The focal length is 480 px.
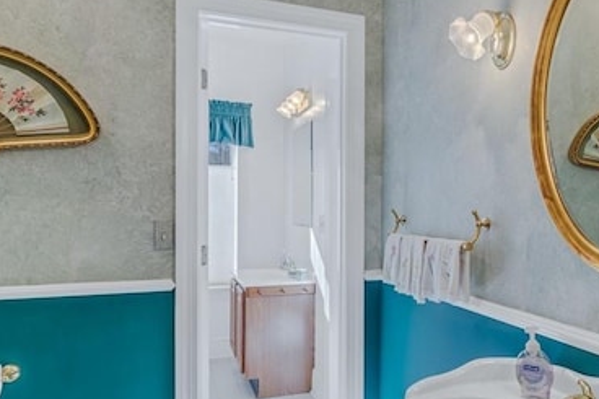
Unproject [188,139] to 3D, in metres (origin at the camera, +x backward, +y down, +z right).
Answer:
(-2.09, -0.24, -0.44)

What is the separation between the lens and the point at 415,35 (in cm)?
197

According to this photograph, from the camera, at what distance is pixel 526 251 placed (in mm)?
1283

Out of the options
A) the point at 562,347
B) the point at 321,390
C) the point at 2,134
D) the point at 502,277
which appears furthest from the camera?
the point at 321,390

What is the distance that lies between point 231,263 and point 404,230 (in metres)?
2.61

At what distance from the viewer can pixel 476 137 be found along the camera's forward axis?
1.54 meters

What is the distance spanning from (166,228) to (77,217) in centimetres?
32

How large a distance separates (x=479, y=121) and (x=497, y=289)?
0.55 metres

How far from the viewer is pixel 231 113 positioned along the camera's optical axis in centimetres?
423

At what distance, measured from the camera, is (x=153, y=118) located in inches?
81.9

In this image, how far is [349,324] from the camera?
7.17ft

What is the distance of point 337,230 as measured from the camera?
2285 millimetres

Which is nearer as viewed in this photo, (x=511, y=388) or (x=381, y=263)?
(x=511, y=388)

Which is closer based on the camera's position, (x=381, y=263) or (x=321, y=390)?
(x=381, y=263)

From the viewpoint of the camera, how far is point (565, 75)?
3.81ft

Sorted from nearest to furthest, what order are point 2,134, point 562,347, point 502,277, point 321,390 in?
point 562,347 < point 502,277 < point 2,134 < point 321,390

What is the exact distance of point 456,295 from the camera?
151 centimetres

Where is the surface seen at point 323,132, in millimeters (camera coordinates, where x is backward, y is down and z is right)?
(-3438, -466, 187)

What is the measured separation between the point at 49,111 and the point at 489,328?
5.74 feet

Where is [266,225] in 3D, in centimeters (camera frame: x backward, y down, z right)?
(-437, 24, -27)

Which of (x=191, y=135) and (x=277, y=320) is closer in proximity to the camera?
(x=191, y=135)

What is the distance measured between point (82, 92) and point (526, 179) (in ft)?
5.48

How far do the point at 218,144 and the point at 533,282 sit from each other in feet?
11.1
